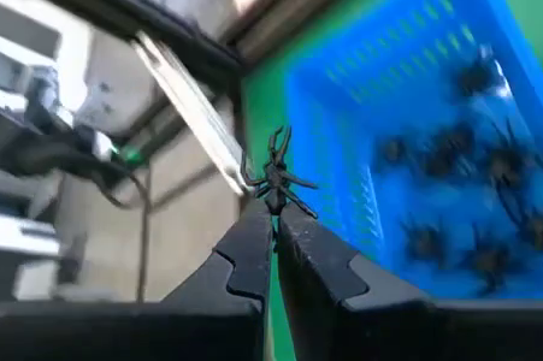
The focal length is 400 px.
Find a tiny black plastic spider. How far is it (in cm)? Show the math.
Location: (488, 260)
Edges: (467, 268), (505, 245)
Apparent size = sqrt((505 - 467)^2 + (268 - 245)^2) = 44 px
Real size: about 1.9 cm
Depth = focal length * real size / apparent size = 400 * 1.9 / 44 = 17.3 cm
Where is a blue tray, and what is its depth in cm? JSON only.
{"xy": [372, 84], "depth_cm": 23.4}
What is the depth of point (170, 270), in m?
1.83
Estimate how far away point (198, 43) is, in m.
0.34
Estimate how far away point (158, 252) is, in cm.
196.7
